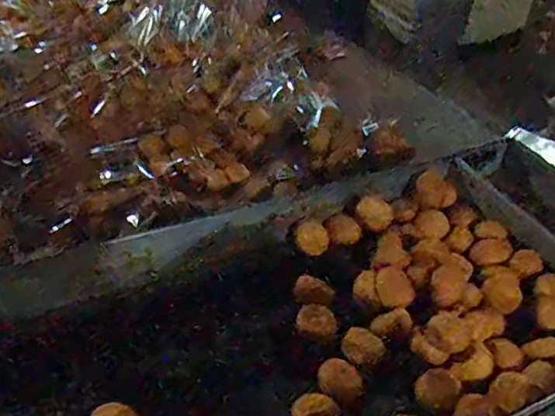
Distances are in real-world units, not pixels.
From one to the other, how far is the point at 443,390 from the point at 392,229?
24.3 centimetres

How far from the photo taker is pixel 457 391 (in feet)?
1.898

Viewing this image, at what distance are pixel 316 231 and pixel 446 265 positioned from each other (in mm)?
167

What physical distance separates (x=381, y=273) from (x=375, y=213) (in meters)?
0.106

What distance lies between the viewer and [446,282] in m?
0.691

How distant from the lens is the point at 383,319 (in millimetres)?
642

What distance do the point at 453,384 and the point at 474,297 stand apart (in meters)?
0.136

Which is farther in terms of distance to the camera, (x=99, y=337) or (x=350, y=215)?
(x=350, y=215)

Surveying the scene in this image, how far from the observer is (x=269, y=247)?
0.723 m

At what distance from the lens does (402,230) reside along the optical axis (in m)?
0.771

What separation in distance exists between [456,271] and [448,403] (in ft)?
0.567

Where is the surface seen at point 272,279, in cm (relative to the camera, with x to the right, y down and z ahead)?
(-0.6, 8.5, 68.6)

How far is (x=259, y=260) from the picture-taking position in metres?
0.702

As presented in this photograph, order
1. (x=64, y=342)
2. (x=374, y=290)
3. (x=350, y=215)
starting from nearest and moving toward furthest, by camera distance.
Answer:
(x=64, y=342) → (x=374, y=290) → (x=350, y=215)

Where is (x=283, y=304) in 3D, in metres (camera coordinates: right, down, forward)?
(0.007, 0.110, 0.656)

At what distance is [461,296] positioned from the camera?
67.1 centimetres

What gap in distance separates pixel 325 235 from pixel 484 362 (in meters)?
0.244

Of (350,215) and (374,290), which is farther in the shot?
(350,215)

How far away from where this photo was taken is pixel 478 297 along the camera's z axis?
68.3 cm

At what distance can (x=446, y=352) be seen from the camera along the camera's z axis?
0.626 m

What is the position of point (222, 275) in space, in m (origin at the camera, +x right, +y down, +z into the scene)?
(-0.065, 0.079, 0.680)

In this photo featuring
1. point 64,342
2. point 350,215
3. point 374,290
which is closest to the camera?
point 64,342
